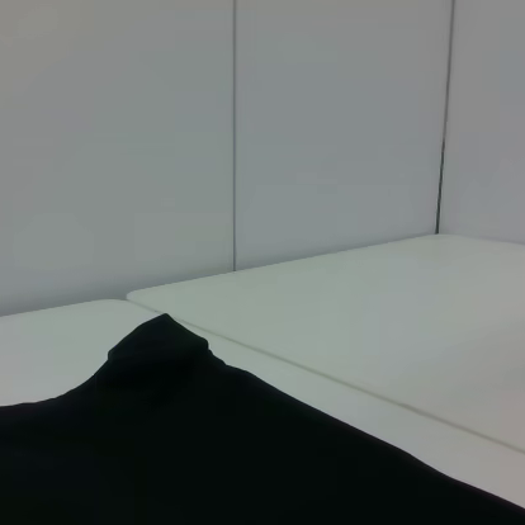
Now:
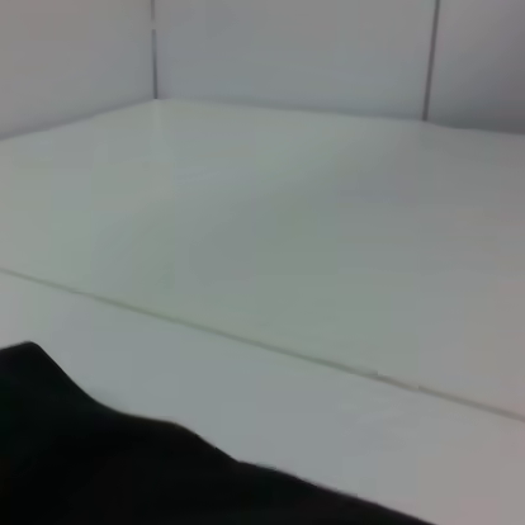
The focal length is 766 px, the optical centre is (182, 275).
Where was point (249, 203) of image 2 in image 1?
out of view
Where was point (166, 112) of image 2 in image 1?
[449, 247]
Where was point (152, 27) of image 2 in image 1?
[442, 169]
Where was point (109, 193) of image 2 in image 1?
[398, 315]
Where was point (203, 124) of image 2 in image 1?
[488, 261]
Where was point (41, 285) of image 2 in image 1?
[342, 386]
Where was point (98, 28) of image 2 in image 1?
[391, 168]
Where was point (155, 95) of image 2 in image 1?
[436, 231]
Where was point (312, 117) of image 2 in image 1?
out of view
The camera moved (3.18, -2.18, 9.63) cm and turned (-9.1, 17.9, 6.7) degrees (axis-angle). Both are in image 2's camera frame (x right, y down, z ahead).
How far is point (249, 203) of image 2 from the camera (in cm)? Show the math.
Match in image 1: out of view, so can't triangulate
Depth ≈ 66.7 cm
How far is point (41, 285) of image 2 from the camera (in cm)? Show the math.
Match in image 1: (342, 386)
Lens distortion: small
Without the rotation = (342, 386) rotated by (9.1, -17.9, -6.7) degrees = (104, 257)
Parallax in x = 104 − 41 = 63 px
Pixels from centre = 104 − 182 = -78 px
Depth = (focal length × move right − pixels from centre × move ahead) / parallax = (766 × 3.18 − (-78) × 9.63) / 63 = (2435.88 − (-751.14)) / 63 = 3187.02 / 63 = 50.6 cm
